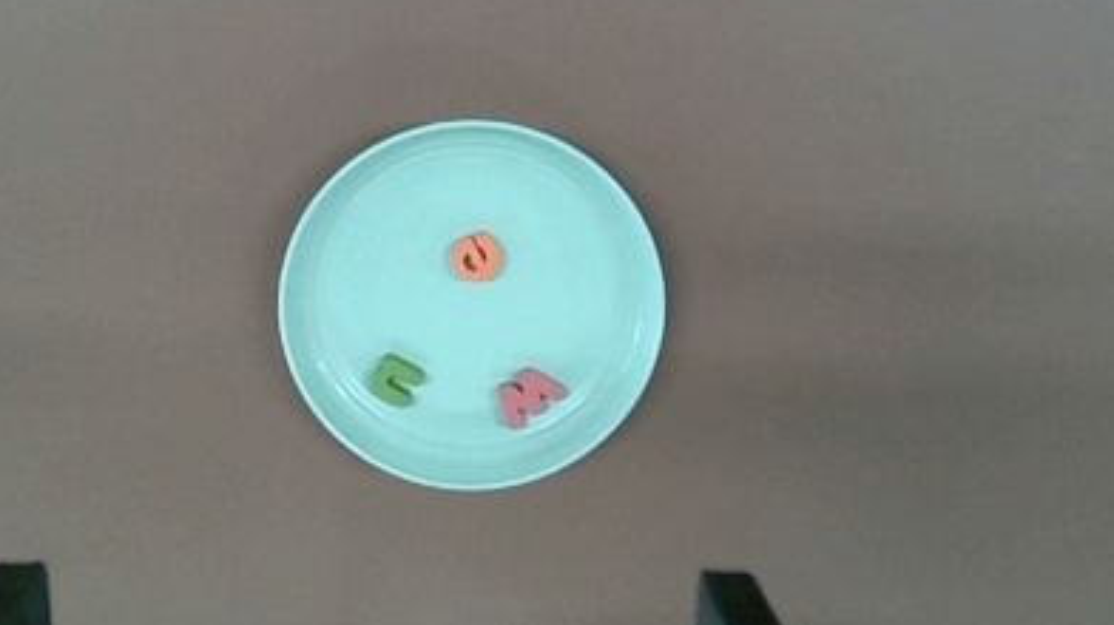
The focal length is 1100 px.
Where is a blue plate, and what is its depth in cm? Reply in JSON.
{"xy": [376, 288], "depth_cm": 58.5}
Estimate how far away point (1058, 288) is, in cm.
58.3
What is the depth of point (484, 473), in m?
0.594
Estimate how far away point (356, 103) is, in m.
0.571
